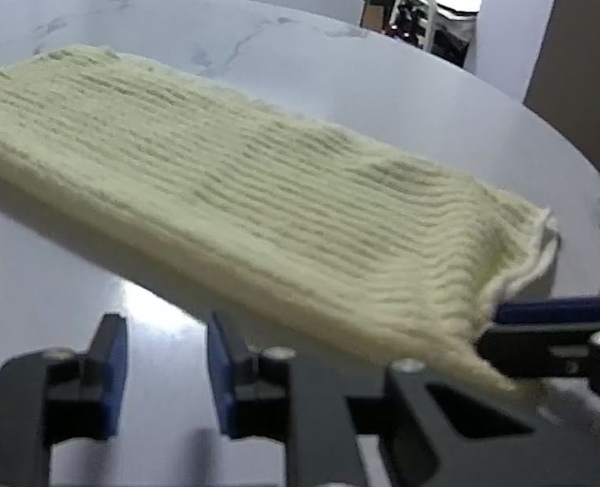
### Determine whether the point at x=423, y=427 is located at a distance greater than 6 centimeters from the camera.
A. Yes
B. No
A

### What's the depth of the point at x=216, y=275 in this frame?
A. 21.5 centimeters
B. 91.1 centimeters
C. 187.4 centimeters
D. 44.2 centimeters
A

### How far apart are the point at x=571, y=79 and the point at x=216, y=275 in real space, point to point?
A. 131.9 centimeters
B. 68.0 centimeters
A

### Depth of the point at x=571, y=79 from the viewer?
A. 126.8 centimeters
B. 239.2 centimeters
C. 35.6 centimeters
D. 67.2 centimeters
A

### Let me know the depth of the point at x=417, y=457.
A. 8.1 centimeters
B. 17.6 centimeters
A

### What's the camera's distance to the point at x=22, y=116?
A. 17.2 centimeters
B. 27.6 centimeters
B

